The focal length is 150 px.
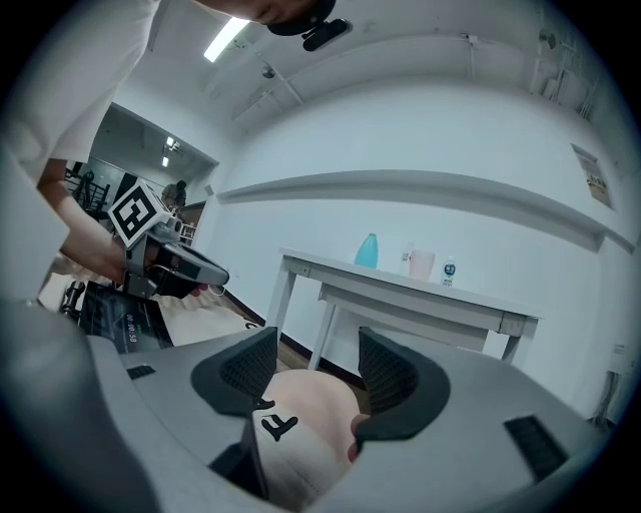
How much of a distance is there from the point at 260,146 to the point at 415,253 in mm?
2811

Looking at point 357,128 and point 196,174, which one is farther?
point 196,174

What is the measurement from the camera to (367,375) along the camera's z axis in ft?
0.247

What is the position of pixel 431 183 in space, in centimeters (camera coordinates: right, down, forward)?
(79.7, -49.2, 85.2)

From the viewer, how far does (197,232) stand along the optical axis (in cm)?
269.0

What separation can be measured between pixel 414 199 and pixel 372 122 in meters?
0.867

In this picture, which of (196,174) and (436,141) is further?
(196,174)

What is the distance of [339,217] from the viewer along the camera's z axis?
123.6 centimetres

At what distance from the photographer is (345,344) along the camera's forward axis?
0.917 metres

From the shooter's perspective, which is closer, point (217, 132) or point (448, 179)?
point (448, 179)

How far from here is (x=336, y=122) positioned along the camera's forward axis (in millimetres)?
1345

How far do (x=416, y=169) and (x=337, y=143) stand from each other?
0.801 metres

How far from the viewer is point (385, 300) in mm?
352

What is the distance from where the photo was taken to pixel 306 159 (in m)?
1.406

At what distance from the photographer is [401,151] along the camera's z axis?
898 mm

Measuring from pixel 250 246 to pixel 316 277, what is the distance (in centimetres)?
159.8

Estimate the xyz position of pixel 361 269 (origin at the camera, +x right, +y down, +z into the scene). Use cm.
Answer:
(11.3, 3.8, 37.8)
